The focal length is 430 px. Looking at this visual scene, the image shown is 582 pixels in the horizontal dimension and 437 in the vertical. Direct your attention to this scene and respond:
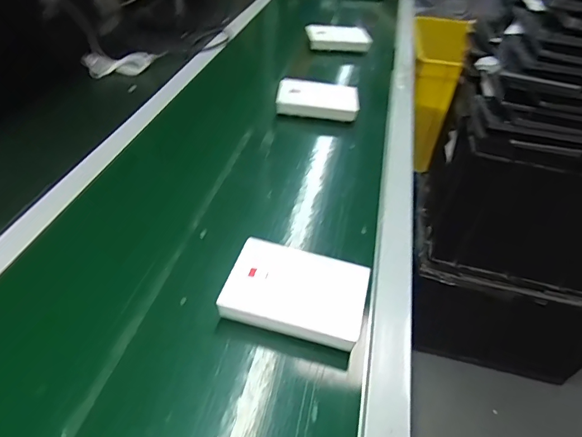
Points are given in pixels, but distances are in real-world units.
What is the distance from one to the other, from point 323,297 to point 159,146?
177.3 centimetres

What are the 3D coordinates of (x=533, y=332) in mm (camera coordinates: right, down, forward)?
(684, 321, 1206)

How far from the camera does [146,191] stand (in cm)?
218.3

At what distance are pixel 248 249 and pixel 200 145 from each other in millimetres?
1597

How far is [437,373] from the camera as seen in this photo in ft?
4.296

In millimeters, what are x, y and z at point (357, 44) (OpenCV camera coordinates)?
(176, -463, 1136)

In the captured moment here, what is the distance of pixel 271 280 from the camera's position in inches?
17.89

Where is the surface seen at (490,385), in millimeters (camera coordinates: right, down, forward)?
(603, 506, 1290)

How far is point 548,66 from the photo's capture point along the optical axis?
73.8cm

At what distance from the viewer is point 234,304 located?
1.405 feet

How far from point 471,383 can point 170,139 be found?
1.585 meters

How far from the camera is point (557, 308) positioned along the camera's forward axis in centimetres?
108.5

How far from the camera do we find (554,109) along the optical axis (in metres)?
0.794

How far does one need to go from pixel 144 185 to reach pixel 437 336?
1.557 meters

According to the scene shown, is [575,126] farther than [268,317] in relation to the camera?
Yes

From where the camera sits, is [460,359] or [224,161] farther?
[224,161]

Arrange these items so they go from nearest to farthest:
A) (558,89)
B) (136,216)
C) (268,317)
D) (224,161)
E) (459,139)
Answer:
(268,317), (558,89), (459,139), (224,161), (136,216)

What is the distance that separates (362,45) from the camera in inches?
44.03

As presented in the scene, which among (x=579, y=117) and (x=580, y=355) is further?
(x=580, y=355)

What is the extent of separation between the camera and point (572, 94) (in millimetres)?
765

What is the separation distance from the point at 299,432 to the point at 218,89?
62.59 inches

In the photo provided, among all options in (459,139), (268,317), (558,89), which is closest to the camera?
(268,317)

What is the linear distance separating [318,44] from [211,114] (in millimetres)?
833
